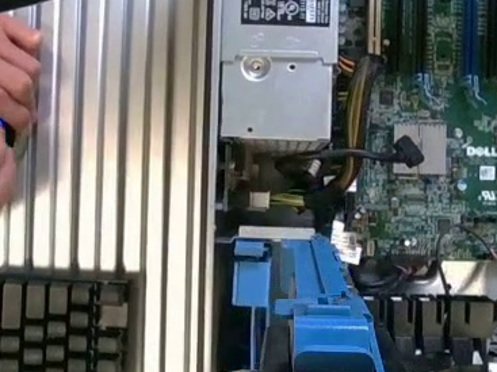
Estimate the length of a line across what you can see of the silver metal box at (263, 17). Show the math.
True span ≈ 6.6 cm
Endpoints: (221, 16), (338, 19)
Span in the image = sqrt((338 - 221)^2 + (19 - 16)^2) = 117 px
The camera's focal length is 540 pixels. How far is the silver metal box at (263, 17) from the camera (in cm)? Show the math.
Distance = focal length * true span / span in the image = 540 * 6.6 / 117 = 30.5 cm
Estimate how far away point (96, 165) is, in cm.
47.2
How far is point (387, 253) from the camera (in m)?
0.45
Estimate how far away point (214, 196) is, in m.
0.30
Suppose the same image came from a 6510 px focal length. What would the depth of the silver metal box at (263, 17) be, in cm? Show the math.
Distance = focal length * true span / span in the image = 6510 * 6.6 / 117 = 367.2 cm
